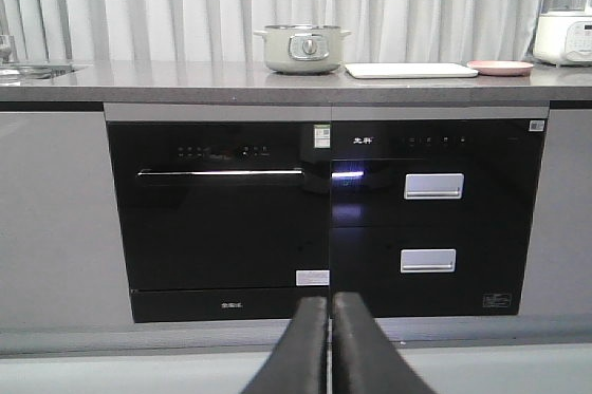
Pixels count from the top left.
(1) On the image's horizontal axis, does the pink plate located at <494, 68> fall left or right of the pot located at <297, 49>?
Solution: Right
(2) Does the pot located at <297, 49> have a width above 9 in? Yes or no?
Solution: No
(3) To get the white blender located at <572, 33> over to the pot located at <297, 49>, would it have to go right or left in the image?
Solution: Left
